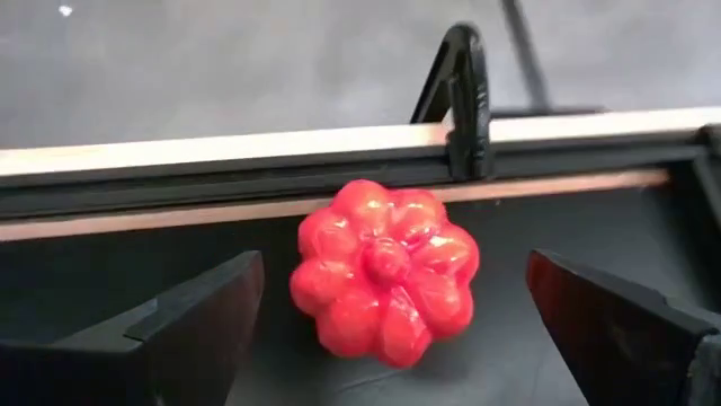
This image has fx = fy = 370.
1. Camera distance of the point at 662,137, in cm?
23.4
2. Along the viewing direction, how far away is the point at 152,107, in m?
1.128
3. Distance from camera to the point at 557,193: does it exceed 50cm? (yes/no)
no
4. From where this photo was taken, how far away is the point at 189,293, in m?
0.075
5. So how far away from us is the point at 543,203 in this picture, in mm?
222
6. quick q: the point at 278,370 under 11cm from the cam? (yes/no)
no
